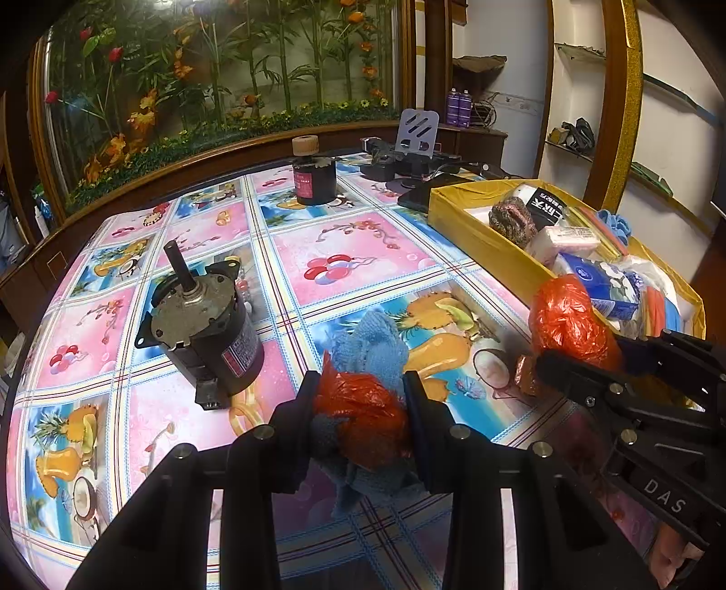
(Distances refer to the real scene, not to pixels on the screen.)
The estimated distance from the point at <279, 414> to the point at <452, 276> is 19.1 cm.
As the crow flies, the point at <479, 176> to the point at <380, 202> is 24.8 cm.
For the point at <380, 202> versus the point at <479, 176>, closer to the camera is the point at <380, 202>.
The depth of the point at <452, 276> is 23.3 cm.
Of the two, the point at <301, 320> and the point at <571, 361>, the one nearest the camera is the point at <571, 361>.
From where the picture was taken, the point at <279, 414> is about 8.9 cm away.
